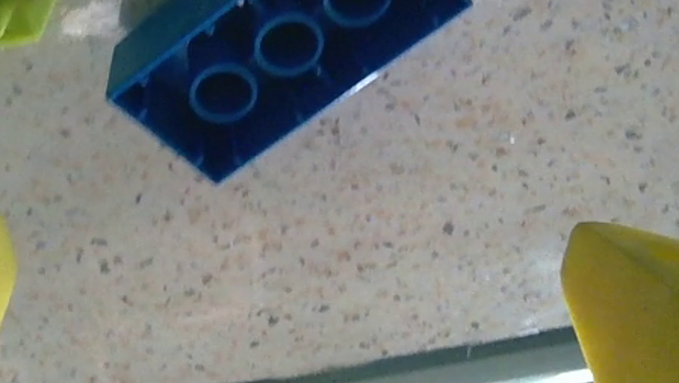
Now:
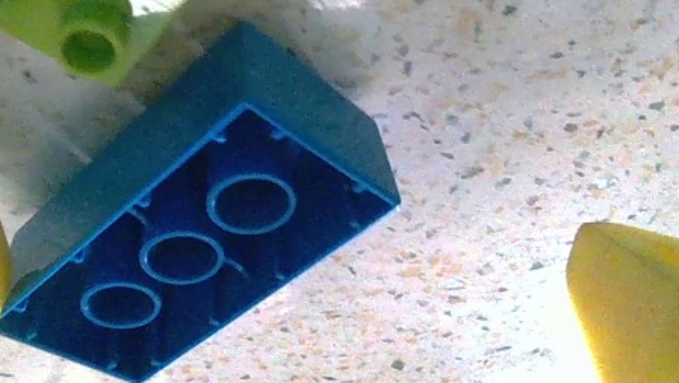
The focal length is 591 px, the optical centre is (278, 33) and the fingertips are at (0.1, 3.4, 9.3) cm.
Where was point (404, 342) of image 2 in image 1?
[455, 201]
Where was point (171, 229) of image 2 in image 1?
[289, 12]
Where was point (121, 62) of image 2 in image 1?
out of view
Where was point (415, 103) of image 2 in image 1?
out of view
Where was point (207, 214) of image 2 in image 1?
out of view
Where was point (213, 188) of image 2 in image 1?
out of view
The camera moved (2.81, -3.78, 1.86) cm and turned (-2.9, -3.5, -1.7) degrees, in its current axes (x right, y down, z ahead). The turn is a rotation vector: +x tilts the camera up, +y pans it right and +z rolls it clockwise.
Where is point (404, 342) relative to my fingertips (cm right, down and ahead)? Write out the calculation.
In image 1: (455, 201)
Lens distortion: small
With the camera's turn undone = (455, 201) rotated by (2.9, 3.5, 1.7) degrees = (488, 178)
Shift in y = 178 - 342 = -164 px
Pixels from centre = 178 - 33 = 145 px
Depth = (focal length * move down - pixels from centre * move ahead) / shift = (591 * (-3.78) - 145 * 1.86) / (-164) = (-2233.98 - 269.7) / (-164) = -2503.68 / (-164) = 15.3 cm
Right of the camera = (x - centre x) * depth / focal length = (404 - 278) * 15.3 / 591 = 3.3 cm
Down from the camera = (y - centre y) * depth / focal length = (342 - 33) * 15.3 / 591 = 8.0 cm
Offset = (right, down, depth) - fingertips = (3.3, 8.0, 15.3) - (0.1, 3.4, 9.3) = (3.2, 4.6, 6.0) cm
Would the fingertips close on that exact spot? no
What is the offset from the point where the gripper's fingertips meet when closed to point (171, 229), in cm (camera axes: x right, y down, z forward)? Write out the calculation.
In image 1: (289, 12)
Lens distortion: small
With the camera's turn undone = (289, 12) rotated by (2.9, 3.5, 1.7) degrees = (326, -17)
Shift in y = -17 - 229 = -246 px
Pixels from centre = -17 - 33 = -50 px
Depth = (focal length * move down - pixels from centre * move ahead) / shift = (591 * (-3.78) - (-50) * 1.86) / (-246) = (-2233.98 - (-93)) / (-246) = -2140.98 / (-246) = 8.7 cm
Right of the camera = (x - centre x) * depth / focal length = (171 - 278) * 8.7 / 591 = -1.6 cm
Down from the camera = (y - centre y) * depth / focal length = (229 - 33) * 8.7 / 591 = 2.9 cm
Offset = (right, down, depth) - fingertips = (-1.6, 2.9, 8.7) - (0.1, 3.4, 9.3) = (-1.7, -0.5, -0.6) cm
Would the fingertips close on that exact spot? yes
